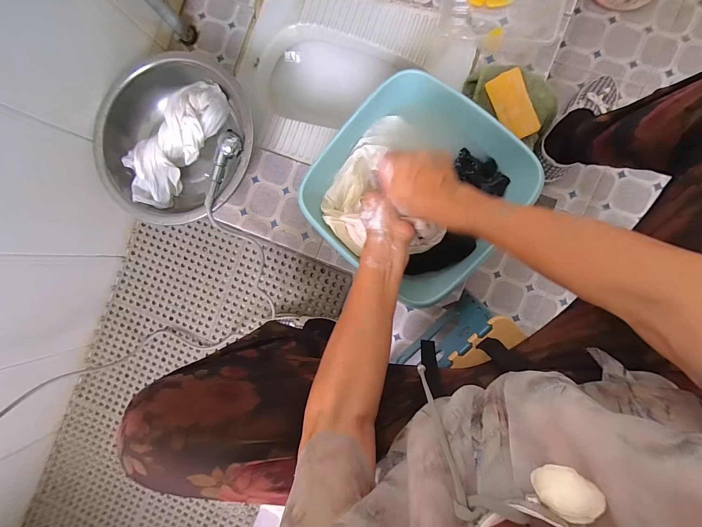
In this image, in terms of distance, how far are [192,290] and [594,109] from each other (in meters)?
0.993

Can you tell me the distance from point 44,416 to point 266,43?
1.104 m

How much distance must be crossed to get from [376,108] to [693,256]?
1.546 feet

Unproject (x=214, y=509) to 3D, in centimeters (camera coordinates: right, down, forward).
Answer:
(-36.0, 64.7, 79.7)

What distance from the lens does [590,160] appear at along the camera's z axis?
524 millimetres

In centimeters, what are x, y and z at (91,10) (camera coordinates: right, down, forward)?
(-46.5, -45.5, 54.4)

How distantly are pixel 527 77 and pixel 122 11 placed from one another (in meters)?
0.774

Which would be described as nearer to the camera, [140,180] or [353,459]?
[353,459]

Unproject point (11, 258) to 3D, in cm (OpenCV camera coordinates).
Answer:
(-83.8, -1.2, 74.8)

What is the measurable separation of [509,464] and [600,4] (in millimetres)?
931

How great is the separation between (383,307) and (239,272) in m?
0.518

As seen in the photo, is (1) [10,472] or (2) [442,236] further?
(1) [10,472]

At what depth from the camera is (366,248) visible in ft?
1.281

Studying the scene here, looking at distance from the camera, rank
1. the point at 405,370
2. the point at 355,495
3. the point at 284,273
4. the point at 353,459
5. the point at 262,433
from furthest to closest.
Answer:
the point at 284,273 > the point at 405,370 > the point at 262,433 > the point at 353,459 > the point at 355,495

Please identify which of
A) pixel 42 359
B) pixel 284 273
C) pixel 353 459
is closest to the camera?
pixel 353 459

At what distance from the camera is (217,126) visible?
1.911ft

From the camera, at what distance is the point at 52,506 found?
0.860 meters

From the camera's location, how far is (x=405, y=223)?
1.360 ft

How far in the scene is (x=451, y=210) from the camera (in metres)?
0.358

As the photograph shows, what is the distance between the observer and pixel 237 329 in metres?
0.780

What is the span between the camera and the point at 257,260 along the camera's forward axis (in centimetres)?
76.8

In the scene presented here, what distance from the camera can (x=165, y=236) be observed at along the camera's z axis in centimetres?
79.1

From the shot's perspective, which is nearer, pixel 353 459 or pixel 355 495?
pixel 355 495
